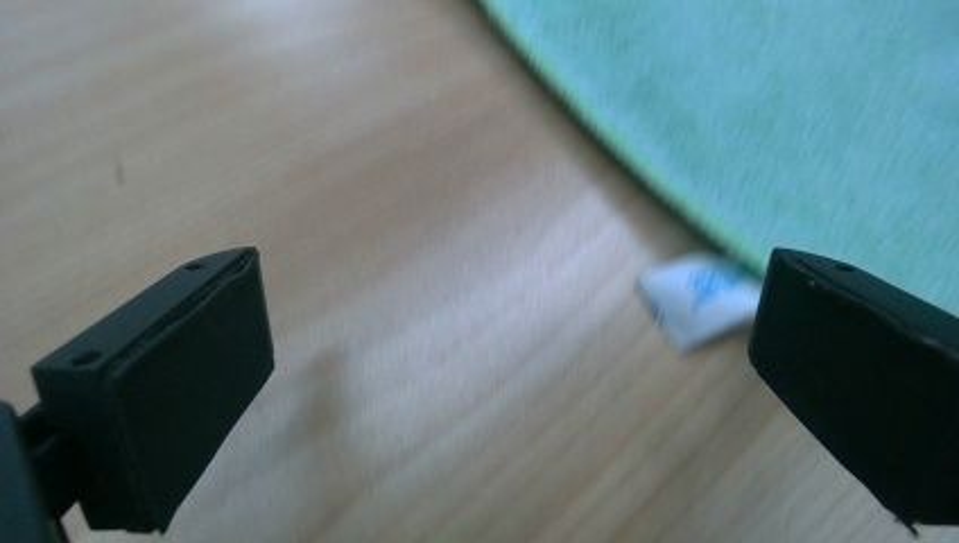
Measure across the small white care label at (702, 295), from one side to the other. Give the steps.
Real span ≈ 2.1 cm
Edges: (686, 258), (720, 336)
Span in pixels = √((720 − 686)² + (336 − 258)²) = 85 px
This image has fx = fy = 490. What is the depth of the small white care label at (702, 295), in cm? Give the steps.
Depth = focal length × real span ÷ span in pixels = 490 × 2.1 ÷ 85 = 12.1 cm
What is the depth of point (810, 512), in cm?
10.3
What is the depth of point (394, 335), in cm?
11.7
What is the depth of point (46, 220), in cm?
12.7
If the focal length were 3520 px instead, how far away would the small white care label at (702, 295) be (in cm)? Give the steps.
Depth = focal length × real span ÷ span in pixels = 3520 × 2.1 ÷ 85 = 87.0 cm
